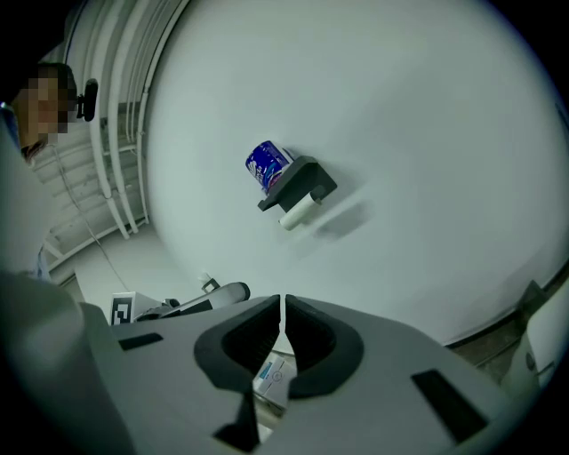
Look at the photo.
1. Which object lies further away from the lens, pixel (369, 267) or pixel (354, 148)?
Farther: pixel (369, 267)
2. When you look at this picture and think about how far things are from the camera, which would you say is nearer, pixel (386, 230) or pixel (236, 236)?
Looks like pixel (386, 230).
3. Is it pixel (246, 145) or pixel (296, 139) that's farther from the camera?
Pixel (246, 145) lies farther out.
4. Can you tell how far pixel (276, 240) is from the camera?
Somewhere near 49.3cm.
